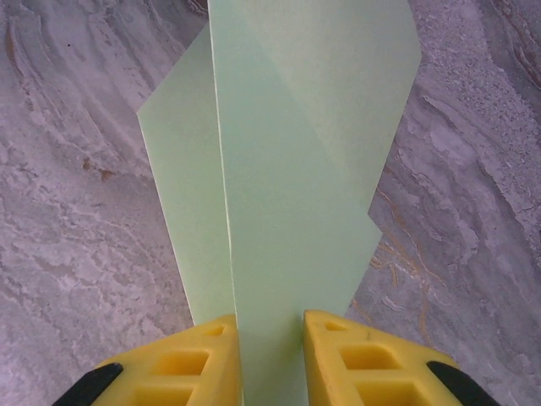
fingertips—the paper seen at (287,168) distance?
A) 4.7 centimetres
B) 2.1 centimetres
A

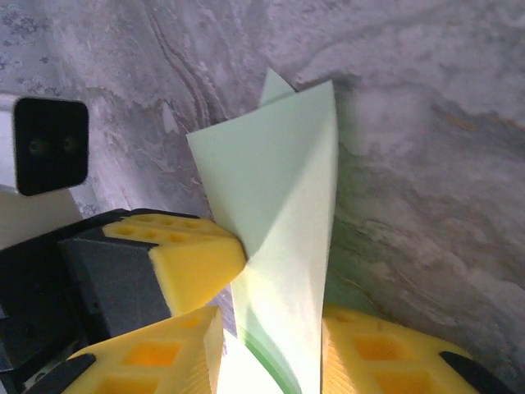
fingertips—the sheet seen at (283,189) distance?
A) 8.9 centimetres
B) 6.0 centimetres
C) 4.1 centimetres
C

